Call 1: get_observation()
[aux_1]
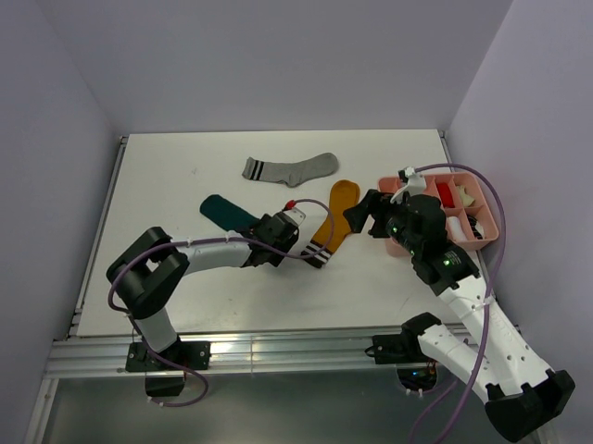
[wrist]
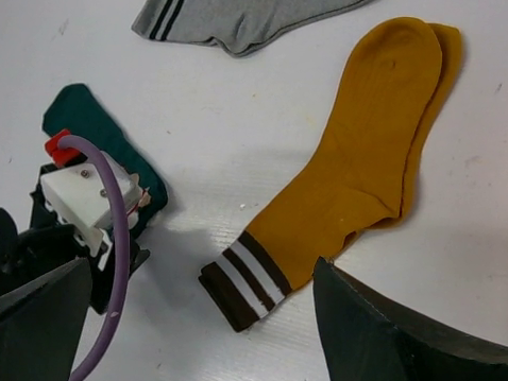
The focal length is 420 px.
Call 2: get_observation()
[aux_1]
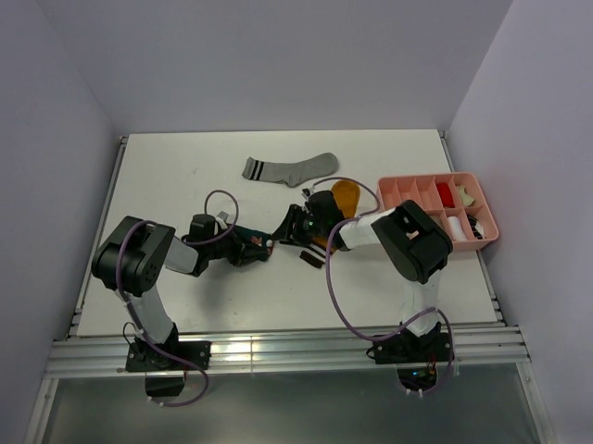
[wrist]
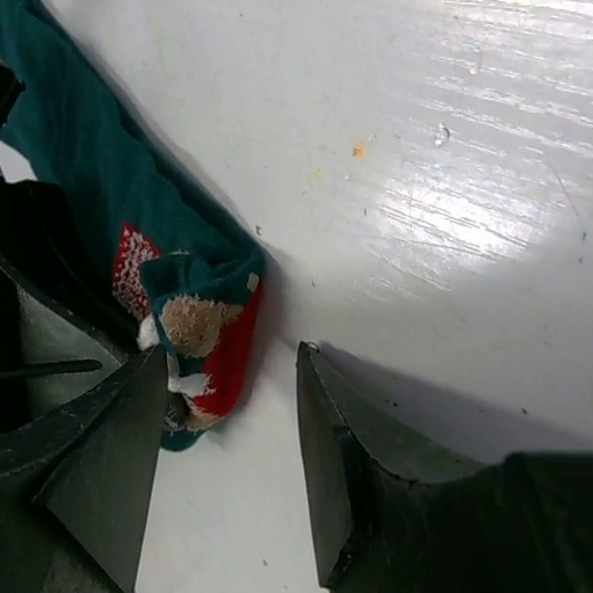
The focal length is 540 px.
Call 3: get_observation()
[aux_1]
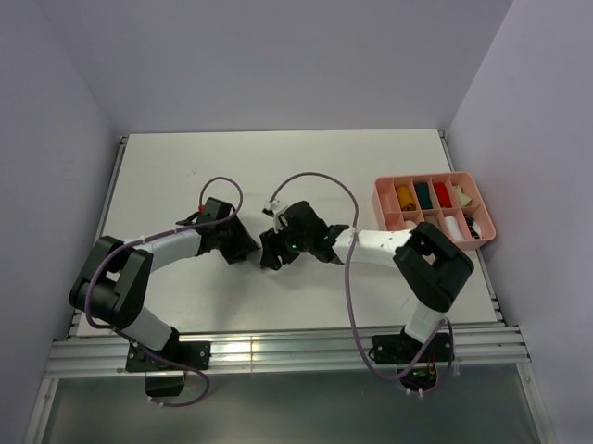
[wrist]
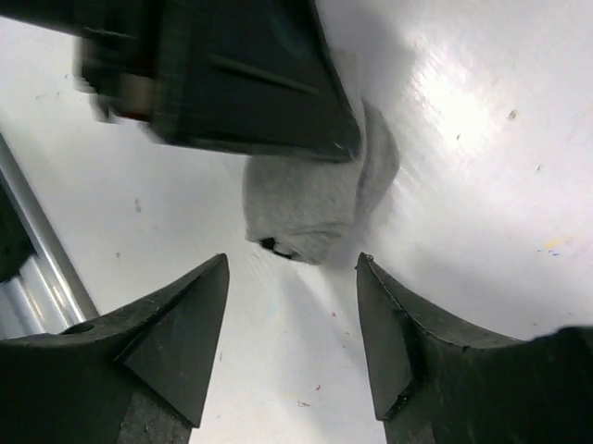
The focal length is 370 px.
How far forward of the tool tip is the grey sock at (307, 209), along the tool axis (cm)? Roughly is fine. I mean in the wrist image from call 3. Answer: 2
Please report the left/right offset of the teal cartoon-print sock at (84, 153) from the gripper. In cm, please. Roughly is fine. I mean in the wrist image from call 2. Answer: left by 6
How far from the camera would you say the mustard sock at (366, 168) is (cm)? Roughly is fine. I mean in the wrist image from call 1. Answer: 35
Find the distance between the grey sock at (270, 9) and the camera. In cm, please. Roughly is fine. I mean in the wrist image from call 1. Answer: 44
